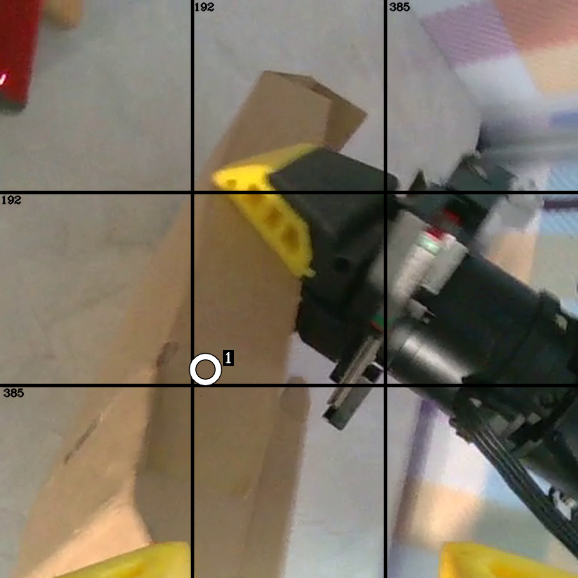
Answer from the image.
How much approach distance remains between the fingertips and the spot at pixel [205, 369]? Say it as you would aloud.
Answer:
Nine centimetres.
